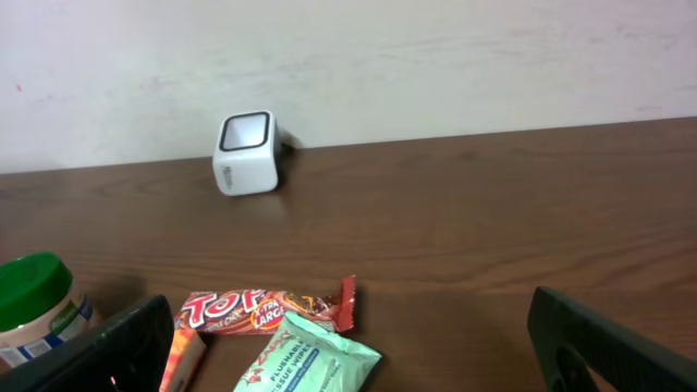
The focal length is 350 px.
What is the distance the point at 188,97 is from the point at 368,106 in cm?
30.7

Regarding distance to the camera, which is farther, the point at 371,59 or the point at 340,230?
the point at 371,59

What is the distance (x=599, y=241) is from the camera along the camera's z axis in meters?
0.325

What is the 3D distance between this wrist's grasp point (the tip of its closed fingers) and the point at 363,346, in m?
0.169

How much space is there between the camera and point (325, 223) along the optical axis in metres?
0.413

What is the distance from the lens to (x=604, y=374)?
6.9cm

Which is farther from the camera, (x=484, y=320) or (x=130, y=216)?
(x=130, y=216)

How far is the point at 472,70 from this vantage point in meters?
0.515

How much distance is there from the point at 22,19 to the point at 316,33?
49.0 centimetres

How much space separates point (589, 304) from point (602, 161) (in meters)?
0.249

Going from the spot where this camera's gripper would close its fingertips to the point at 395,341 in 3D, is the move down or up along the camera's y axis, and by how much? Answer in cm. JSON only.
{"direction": "down", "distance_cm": 7.8}

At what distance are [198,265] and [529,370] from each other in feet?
1.057

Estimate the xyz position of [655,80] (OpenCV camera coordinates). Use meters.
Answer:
(0.434, -0.160, 0.490)

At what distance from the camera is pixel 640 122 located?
1.680 feet

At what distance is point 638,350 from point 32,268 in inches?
14.62

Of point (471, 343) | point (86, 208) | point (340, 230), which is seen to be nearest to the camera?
point (471, 343)

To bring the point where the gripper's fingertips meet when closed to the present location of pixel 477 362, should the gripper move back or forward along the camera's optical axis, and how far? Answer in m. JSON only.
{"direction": "forward", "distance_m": 0.152}

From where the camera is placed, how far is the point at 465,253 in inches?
13.34

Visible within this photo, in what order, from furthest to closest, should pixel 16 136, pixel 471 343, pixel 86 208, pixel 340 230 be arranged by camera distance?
pixel 16 136
pixel 86 208
pixel 340 230
pixel 471 343

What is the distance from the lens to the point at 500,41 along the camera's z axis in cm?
49.1

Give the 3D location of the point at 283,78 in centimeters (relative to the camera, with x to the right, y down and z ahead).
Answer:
(-9.8, -18.4, 56.1)

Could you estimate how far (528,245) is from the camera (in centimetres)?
33.5

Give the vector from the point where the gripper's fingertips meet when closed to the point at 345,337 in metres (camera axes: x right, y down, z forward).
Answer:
(0.001, 0.078, 0.186)

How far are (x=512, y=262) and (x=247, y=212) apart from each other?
1.031 ft

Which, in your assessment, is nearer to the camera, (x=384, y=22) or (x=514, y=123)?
(x=384, y=22)

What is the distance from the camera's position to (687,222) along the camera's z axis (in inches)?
12.96

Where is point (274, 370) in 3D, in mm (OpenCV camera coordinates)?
(-44, 110, 219)
